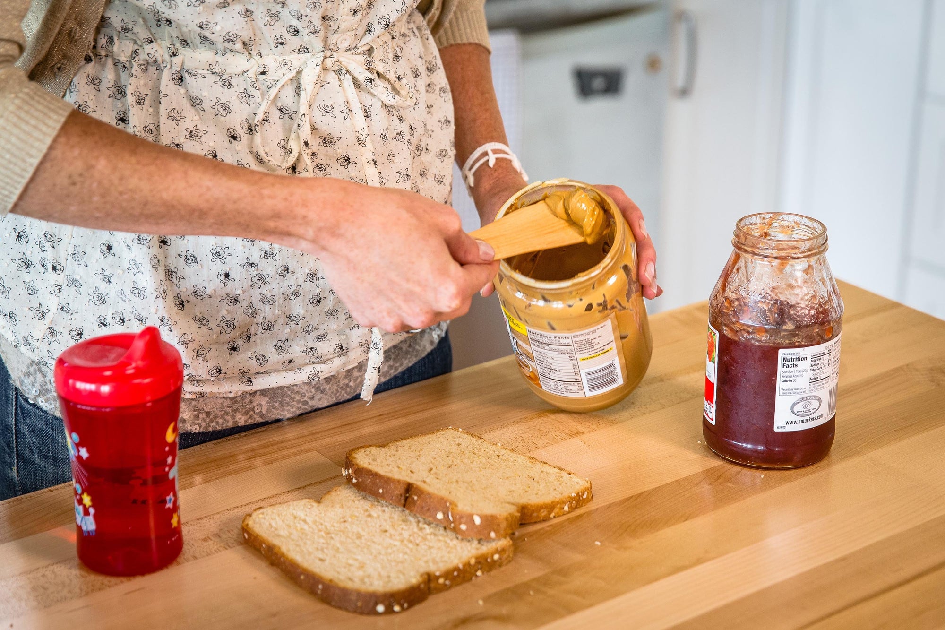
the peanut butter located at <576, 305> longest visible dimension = 142 millimetres
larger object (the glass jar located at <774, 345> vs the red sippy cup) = the glass jar
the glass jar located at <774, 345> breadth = 76 millimetres
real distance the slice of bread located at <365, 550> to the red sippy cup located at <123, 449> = 141 millimetres
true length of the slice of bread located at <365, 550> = 142 millimetres
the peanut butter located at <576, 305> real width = 86 millimetres
